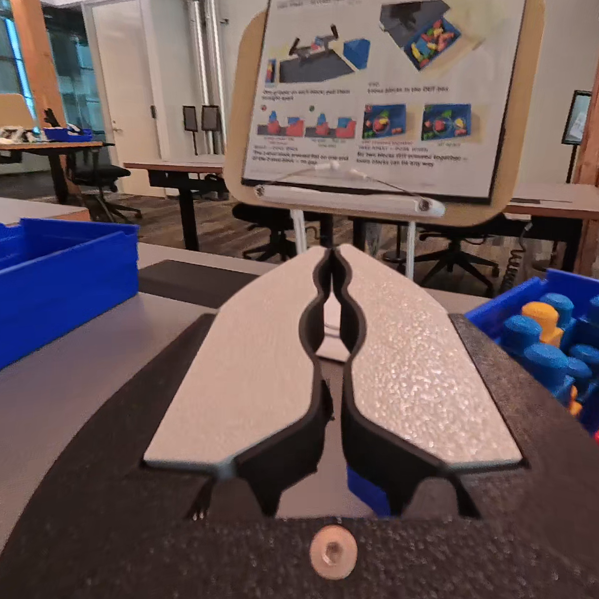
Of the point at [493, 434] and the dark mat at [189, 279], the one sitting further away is the dark mat at [189, 279].
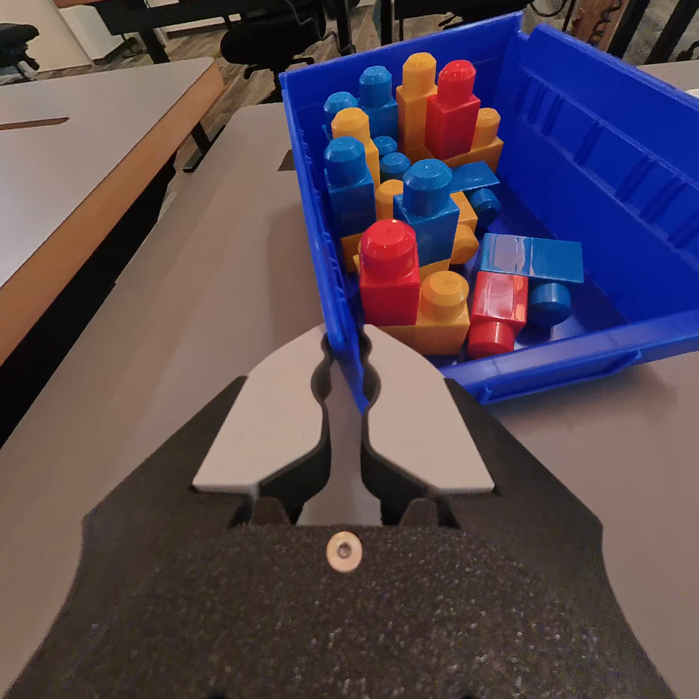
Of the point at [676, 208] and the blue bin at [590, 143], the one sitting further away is the blue bin at [590, 143].
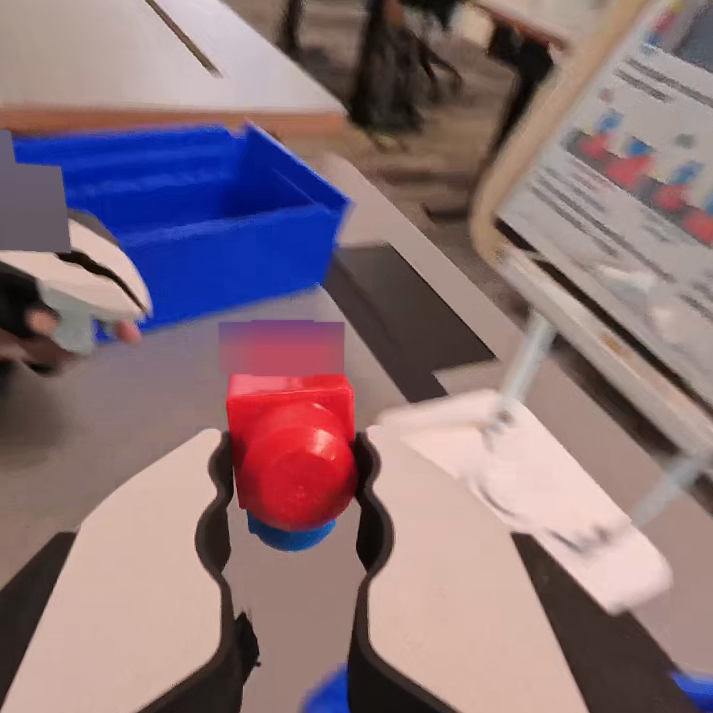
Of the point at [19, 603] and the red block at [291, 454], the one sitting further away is the red block at [291, 454].
